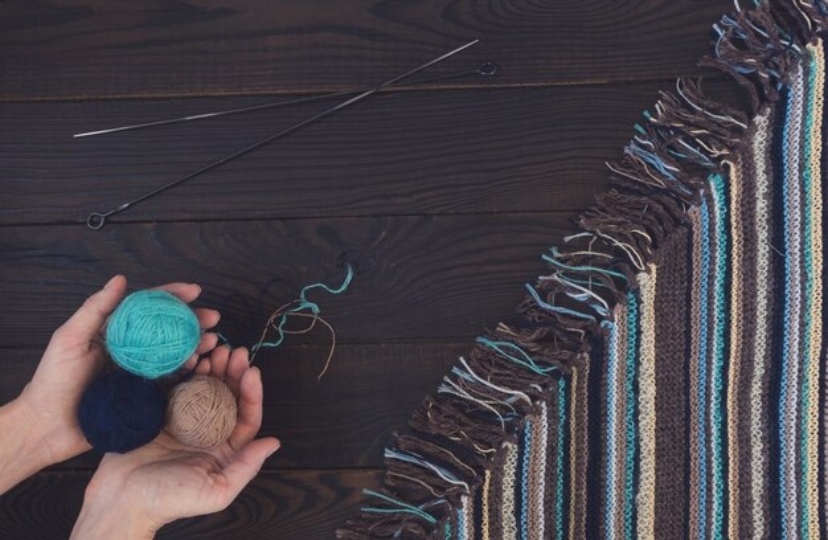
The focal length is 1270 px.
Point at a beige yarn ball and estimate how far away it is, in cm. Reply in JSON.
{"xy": [201, 412], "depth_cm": 97.0}
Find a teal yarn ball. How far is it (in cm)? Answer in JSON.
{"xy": [152, 334], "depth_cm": 95.9}
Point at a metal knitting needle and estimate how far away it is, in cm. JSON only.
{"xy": [263, 106], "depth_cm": 105.5}
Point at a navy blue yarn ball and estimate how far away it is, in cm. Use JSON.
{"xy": [122, 412], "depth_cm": 95.2}
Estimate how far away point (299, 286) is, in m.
1.060
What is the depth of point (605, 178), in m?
1.049
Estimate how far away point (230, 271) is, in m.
1.063
